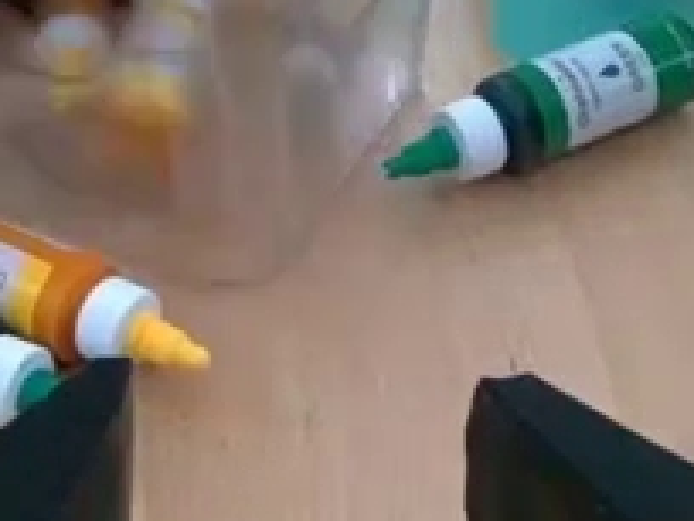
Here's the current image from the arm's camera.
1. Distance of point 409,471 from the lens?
32.4 centimetres.
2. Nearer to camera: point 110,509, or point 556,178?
Point 110,509.
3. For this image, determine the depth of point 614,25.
42.6 centimetres.
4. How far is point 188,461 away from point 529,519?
24.8 centimetres.
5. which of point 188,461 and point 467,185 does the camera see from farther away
Point 467,185.
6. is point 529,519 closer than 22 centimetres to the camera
Yes.
